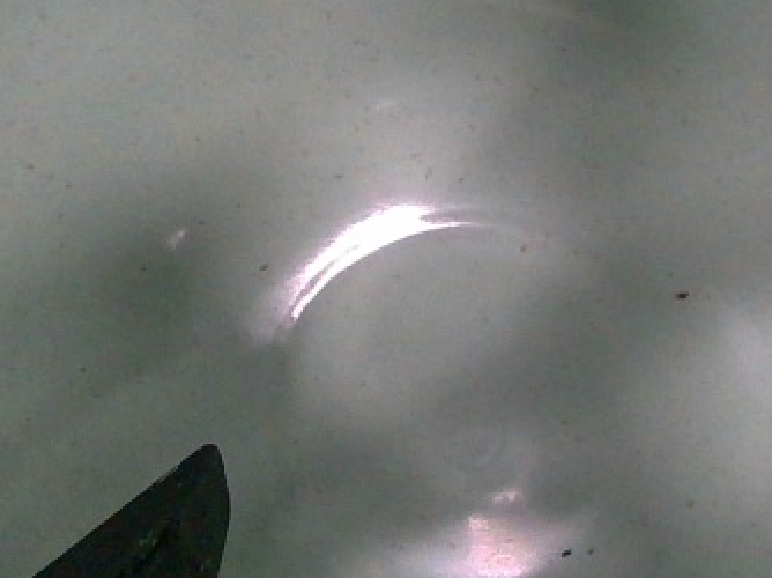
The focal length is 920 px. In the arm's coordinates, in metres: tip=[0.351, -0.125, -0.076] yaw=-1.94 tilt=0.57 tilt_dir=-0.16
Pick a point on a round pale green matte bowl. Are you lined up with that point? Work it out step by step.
Round pale green matte bowl: at (694, 278)
Spot straight below the gripper: (589, 439)
Error right in the image ≈ 0.013 m
Error up in the image ≈ 0.021 m
Image right, in the arm's axes = (cos(yaw), sin(yaw)) = (cos(-1.94), sin(-1.94)) = (-0.361, -0.933)
Image up, in the arm's axes = (-sin(yaw), cos(yaw)) = (0.933, -0.361)
Move = error right × image right + error up × image up = 0.013 × (-0.361, -0.933) + 0.021 × (0.933, -0.361) = (0.015, -0.020) m
New position = tip + move = (0.351, -0.125) + (0.015, -0.020) = (0.366, -0.145) m
Distance to move = √(0.015² + (-0.020)²) = 0.025 m
Lined up (within 0.02 m)? 0.025 ≥ 0.02, so no
